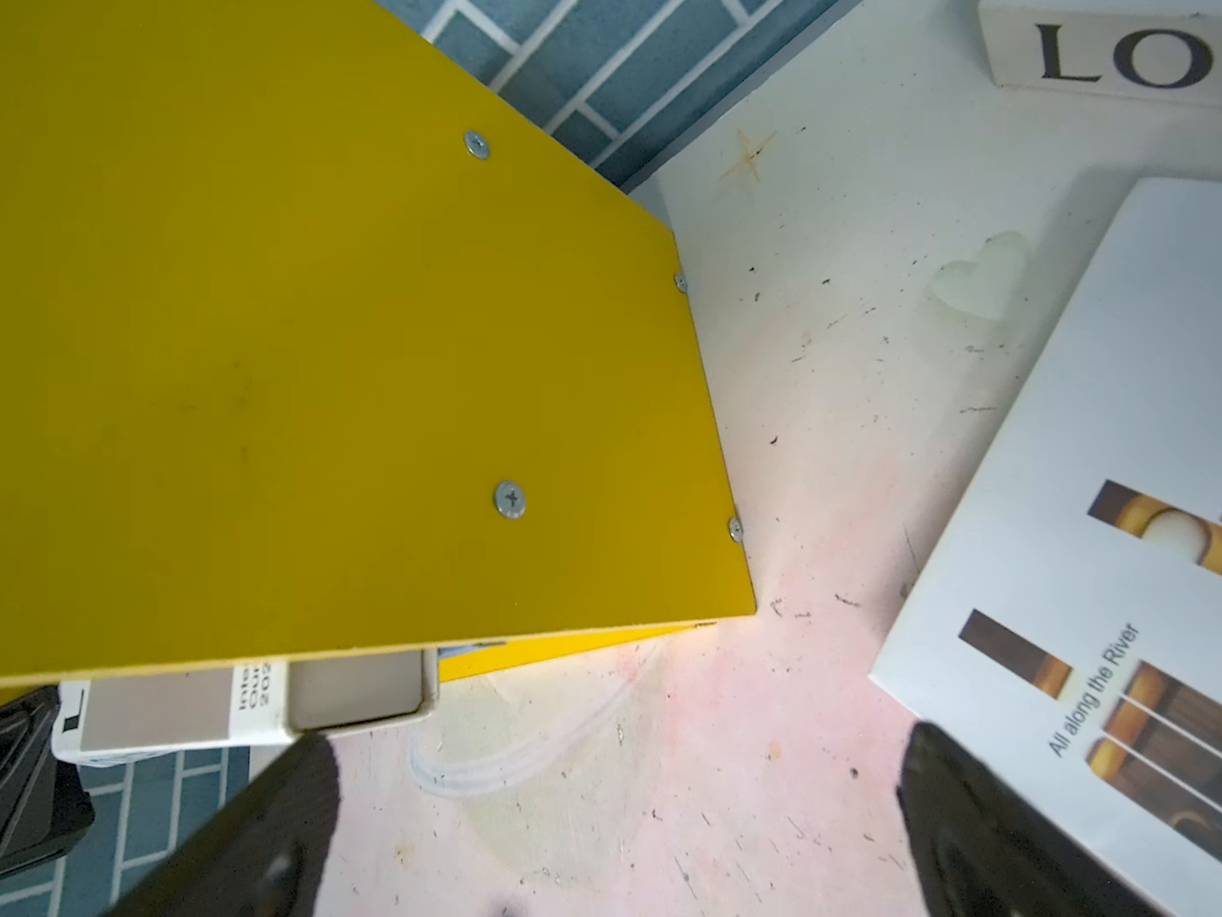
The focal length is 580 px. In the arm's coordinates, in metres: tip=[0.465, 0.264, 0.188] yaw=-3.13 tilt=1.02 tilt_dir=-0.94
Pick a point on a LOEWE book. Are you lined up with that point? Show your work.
LOEWE book: pixel (1196, 69)
Going straight down, the gripper lands at: (896, 684)
Error right in the picture: about 0.111 m
Error up in the picture: about 0.172 m
Picture right, in the arm's axes = (cos(yaw), sin(yaw)) = (cos(-3.13), sin(-3.13)) = (-1.000, -0.012)
Picture up, in the arm's axes = (-sin(yaw), cos(yaw)) = (0.012, -1.000)
Move = error right * picture right + error up * picture up = 0.111 * (-1.000, -0.012) + 0.172 * (0.012, -1.000) = (-0.109, -0.173) m
Goal = tip + move = (0.465, 0.264) + (-0.109, -0.173) = (0.356, 0.091) m
Length of the move = sqrt((-0.109)^2 + (-0.173)^2) = 0.204 m
Lined up (within 0.02 m)? 0.204 >= 0.02, so no
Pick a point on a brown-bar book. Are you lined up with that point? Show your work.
Brown-bar book: pixel (1196, 425)
Going straight down, the gripper lands at: (896, 684)
Error right in the picture: about 0.088 m
Error up in the picture: about 0.068 m
Picture right, in the arm's axes = (cos(yaw), sin(yaw)) = (cos(-3.13), sin(-3.13)) = (-1.000, -0.012)
Picture up, in the arm's axes = (-sin(yaw), cos(yaw)) = (0.012, -1.000)
Move = error right * picture right + error up * picture up = 0.088 * (-1.000, -0.012) + 0.068 * (0.012, -1.000) = (-0.087, -0.069) m
Goal = tip + move = (0.465, 0.264) + (-0.087, -0.069) = (0.378, 0.195) m
Length of the move = sqrt((-0.087)^2 + (-0.069)^2) = 0.111 m
Lined up (within 0.02 m)? 0.111 >= 0.02, so no
